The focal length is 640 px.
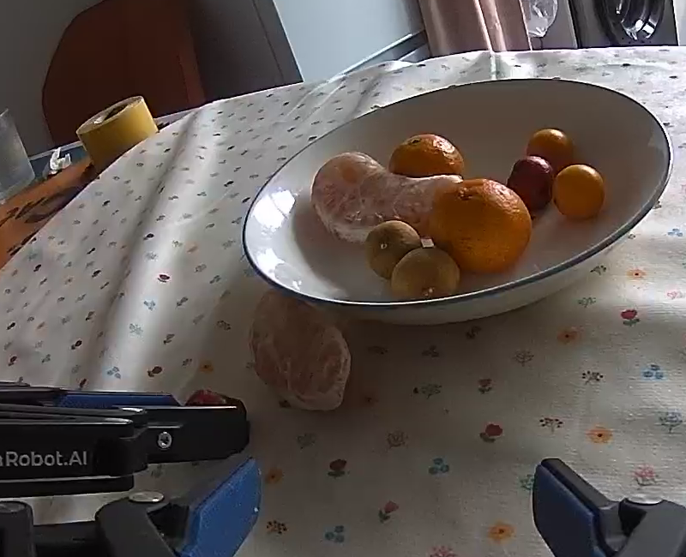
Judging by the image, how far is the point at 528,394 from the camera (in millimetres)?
223

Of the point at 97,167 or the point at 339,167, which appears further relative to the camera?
the point at 97,167

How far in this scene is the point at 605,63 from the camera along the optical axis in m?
0.451

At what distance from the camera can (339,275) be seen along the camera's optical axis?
0.307 m

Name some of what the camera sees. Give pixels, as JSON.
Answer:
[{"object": "bowl", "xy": [626, 178]}, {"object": "red fruit", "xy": [206, 398]}]

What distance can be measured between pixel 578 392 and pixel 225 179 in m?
0.343

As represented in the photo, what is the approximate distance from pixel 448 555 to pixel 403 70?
1.435 ft

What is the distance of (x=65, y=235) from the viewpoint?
1.682 ft

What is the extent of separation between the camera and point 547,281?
0.218 meters

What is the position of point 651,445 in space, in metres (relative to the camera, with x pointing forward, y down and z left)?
(0.187, 0.054, -0.100)

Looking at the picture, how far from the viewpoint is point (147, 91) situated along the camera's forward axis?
118.8 cm

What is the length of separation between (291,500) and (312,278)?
4.46 inches

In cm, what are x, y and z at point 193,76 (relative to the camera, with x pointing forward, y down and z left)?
(113.6, -37.8, 28.3)

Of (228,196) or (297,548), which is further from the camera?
(228,196)

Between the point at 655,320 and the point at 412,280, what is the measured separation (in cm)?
10.0

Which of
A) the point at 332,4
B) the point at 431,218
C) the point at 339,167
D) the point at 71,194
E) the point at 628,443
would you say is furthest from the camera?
the point at 332,4

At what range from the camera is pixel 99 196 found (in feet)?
1.805

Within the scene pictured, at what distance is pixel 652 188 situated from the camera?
0.237 m
